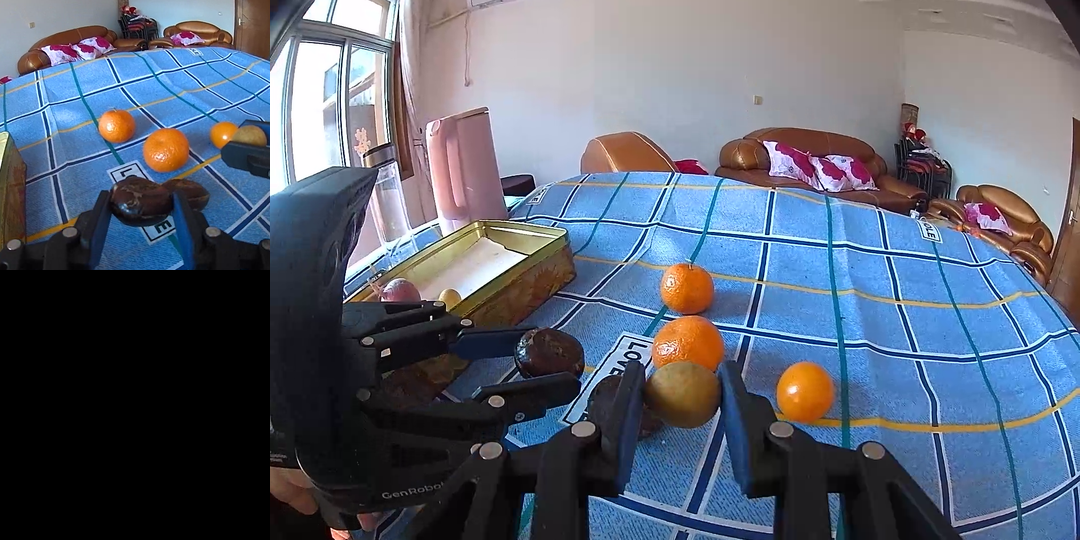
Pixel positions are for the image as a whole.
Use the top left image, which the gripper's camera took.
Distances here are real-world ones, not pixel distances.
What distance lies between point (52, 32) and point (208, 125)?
10.222 feet

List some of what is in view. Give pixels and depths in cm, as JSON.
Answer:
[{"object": "blue checked table", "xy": [209, 84], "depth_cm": 37.5}, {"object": "dark brown wrinkled round fruit", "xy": [140, 205], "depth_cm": 9.9}]

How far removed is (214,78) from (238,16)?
408.1 cm

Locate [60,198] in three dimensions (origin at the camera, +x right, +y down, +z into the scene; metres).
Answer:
(-0.077, 0.064, 0.176)

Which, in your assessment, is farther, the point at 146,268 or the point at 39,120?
the point at 39,120

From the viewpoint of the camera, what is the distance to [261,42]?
3.098m

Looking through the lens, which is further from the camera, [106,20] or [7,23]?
[106,20]

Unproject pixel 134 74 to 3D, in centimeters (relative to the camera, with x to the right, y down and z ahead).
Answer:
(-0.1, -12.3, 37.8)

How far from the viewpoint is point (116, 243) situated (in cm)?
13.5

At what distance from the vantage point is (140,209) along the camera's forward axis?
99 millimetres

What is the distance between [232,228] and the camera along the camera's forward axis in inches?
5.28

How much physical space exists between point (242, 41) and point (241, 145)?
14.484ft

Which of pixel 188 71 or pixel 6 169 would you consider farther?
pixel 188 71

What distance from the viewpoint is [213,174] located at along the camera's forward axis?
18.7 cm

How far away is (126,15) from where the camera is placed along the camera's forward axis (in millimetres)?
3436

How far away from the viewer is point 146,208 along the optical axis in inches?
3.92

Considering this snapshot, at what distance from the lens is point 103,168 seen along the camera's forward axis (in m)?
0.209

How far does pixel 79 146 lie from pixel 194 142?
0.148 meters
